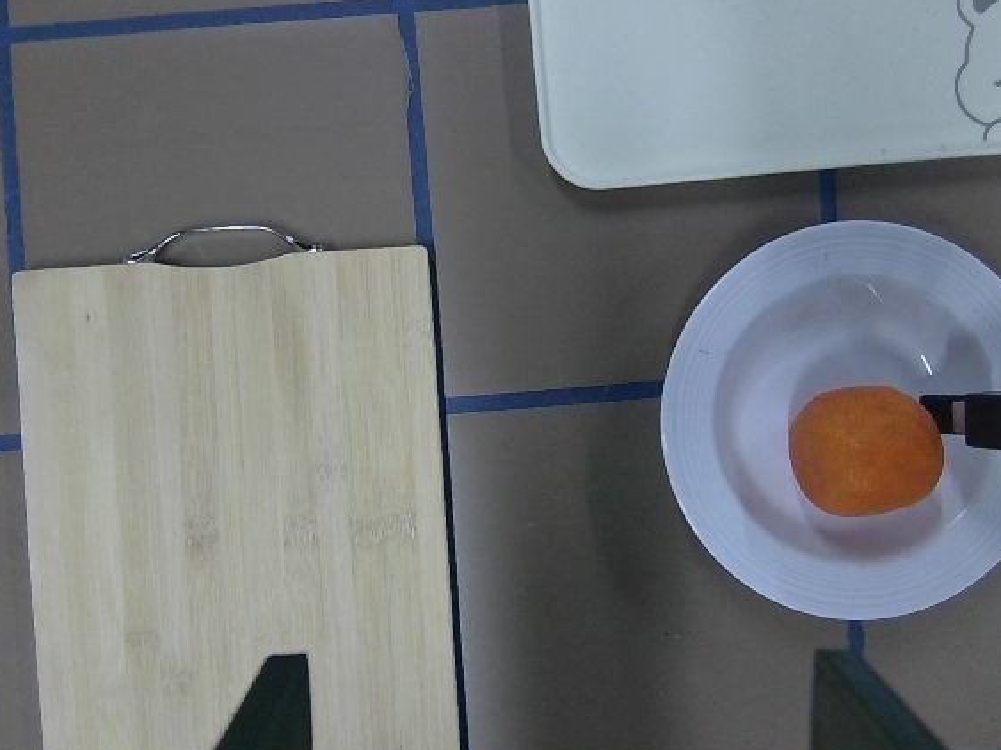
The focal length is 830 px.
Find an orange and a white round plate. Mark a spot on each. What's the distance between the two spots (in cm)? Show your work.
Orange: pixel (866, 446), depth ≈ 42.9 cm
White round plate: pixel (847, 303), depth ≈ 47.9 cm
Offset across the image ≈ 7.9 cm
Depth offset = 47.9 - 42.9 = 5.0 cm
Distance = sqrt(offset across the image^2 + depth offset^2) = sqrt(7.9^2 + 5.0^2) = 9.3 cm
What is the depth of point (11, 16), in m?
0.490
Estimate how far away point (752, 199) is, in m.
0.497
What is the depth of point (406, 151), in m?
0.495
